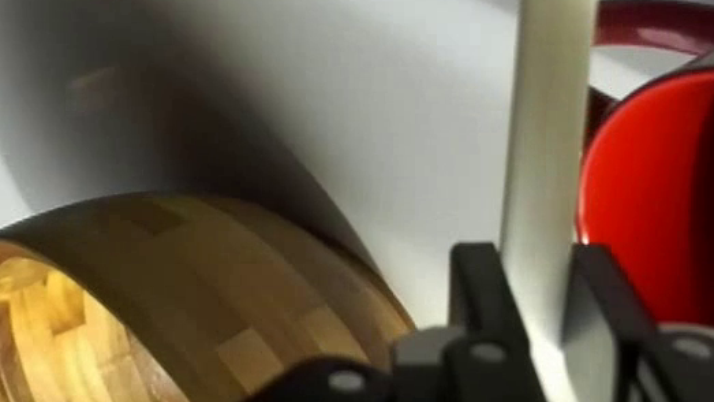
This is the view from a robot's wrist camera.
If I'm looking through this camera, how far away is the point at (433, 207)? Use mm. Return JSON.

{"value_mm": 459}

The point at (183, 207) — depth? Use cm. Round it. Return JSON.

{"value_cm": 47}

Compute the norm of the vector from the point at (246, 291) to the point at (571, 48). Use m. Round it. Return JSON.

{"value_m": 0.29}

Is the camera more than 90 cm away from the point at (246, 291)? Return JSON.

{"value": false}

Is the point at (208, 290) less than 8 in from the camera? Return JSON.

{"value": false}

